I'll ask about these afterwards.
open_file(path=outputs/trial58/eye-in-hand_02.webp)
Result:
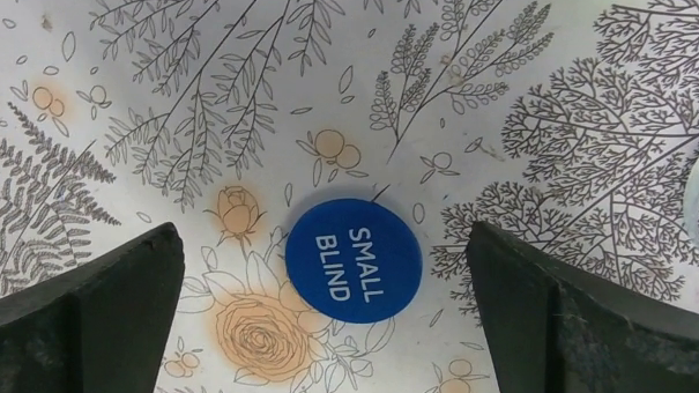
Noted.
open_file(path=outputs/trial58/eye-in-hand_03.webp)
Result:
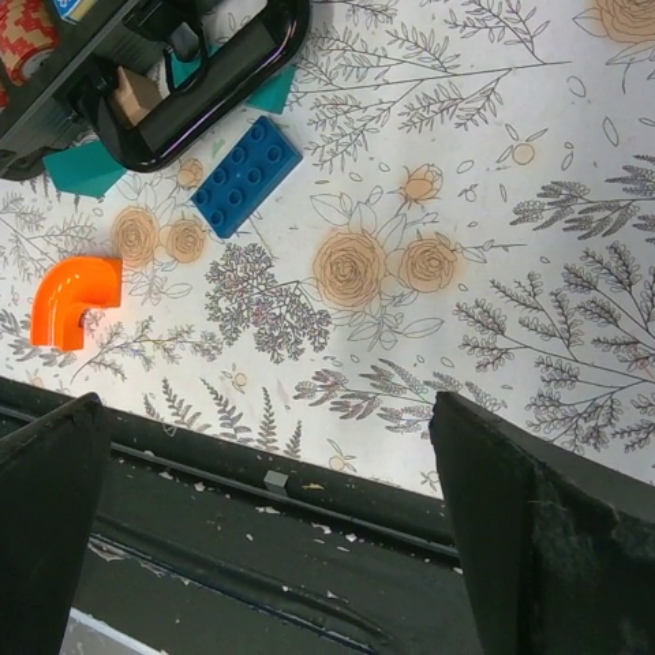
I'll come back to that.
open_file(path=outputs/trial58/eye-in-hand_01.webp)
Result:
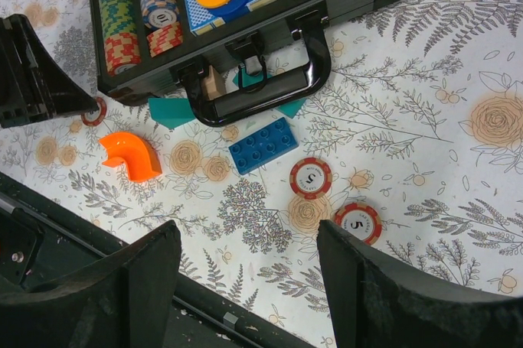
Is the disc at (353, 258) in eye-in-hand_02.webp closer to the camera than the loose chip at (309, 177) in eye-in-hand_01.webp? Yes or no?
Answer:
Yes.
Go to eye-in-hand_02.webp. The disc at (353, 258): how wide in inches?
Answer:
1.9
